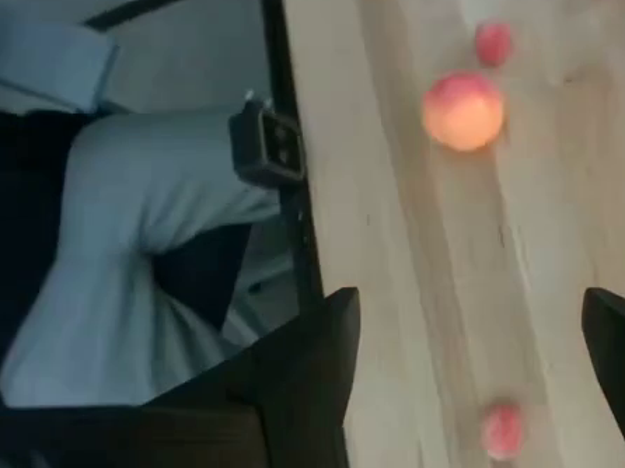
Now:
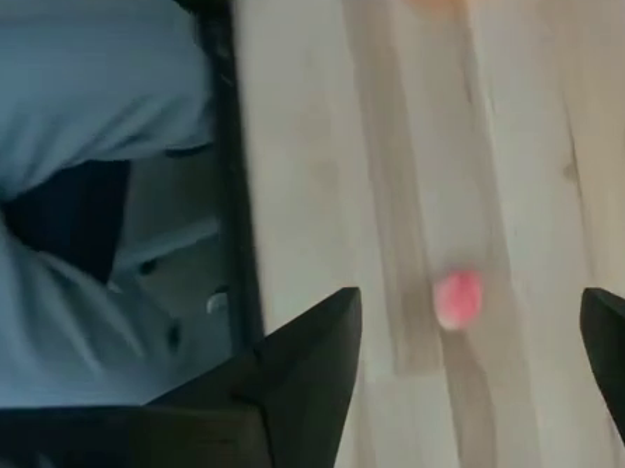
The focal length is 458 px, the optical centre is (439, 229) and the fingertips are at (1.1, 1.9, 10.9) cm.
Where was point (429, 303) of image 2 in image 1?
[479, 437]
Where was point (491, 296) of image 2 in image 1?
[532, 429]
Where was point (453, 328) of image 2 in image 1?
[500, 459]
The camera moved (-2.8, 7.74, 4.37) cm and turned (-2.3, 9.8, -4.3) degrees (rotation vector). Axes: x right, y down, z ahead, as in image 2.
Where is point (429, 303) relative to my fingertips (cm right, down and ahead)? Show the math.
In image 1: (479, 437)
Lens distortion: small
Corrected for the turn = (479, 437) rotated by (2.3, -9.8, 4.3) degrees = (386, 415)
Disparity in y = 415 - 303 = 112 px
Pixels from centre = 415 - 229 = 186 px
Depth = (focal length * move down - pixels from centre * move ahead) / disparity = (458 * 7.74 - 186 * 4.37) / 112 = (3544.92 - 812.82) / 112 = 2732.1 / 112 = 24.4 cm
Right of the camera = (x - centre x) * depth / focal length = (429 - 439) * 24.4 / 458 = -0.5 cm
Down from the camera = (y - centre y) * depth / focal length = (303 - 229) * 24.4 / 458 = 3.9 cm
Offset = (right, down, depth) - fingertips = (-0.5, 3.9, 24.4) - (1.1, 1.9, 10.9) = (-1.6, 2.0, 13.5) cm
Would the fingertips close on that exact spot? no
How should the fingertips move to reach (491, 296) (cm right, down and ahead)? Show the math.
In image 1: (532, 429)
Lens distortion: small
Corrected for the turn = (532, 429) rotated by (2.3, -9.8, 4.3) degrees = (438, 408)
Disparity in y = 408 - 296 = 112 px
Pixels from centre = 408 - 229 = 179 px
Depth = (focal length * move down - pixels from centre * move ahead) / disparity = (458 * 7.74 - 179 * 4.37) / 112 = (3544.92 - 782.23) / 112 = 2762.69 / 112 = 24.7 cm
Right of the camera = (x - centre x) * depth / focal length = (491 - 439) * 24.7 / 458 = 2.8 cm
Down from the camera = (y - centre y) * depth / focal length = (296 - 229) * 24.7 / 458 = 3.6 cm
Offset = (right, down, depth) - fingertips = (2.8, 3.6, 24.7) - (1.1, 1.9, 10.9) = (1.7, 1.7, 13.8) cm
Would the fingertips close on that exact spot? no
